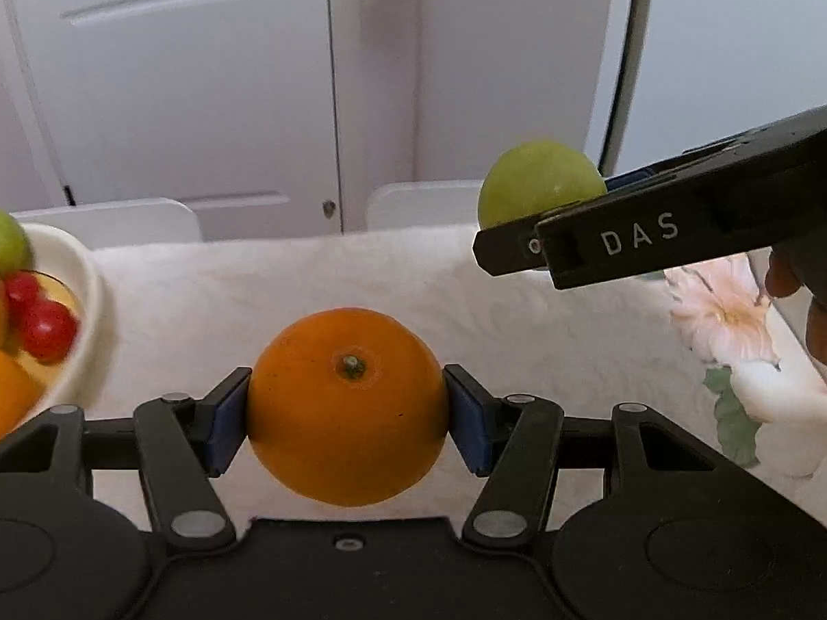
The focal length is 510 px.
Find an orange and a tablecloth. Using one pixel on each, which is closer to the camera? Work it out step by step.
Orange: pixel (347, 406), depth ≈ 11.6 cm
Tablecloth: pixel (234, 293), depth ≈ 28.8 cm
Comparison: 11.6 < 28.8
Closer to the camera: orange
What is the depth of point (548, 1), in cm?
38.9
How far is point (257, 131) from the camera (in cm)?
120.9
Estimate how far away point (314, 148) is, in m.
1.250
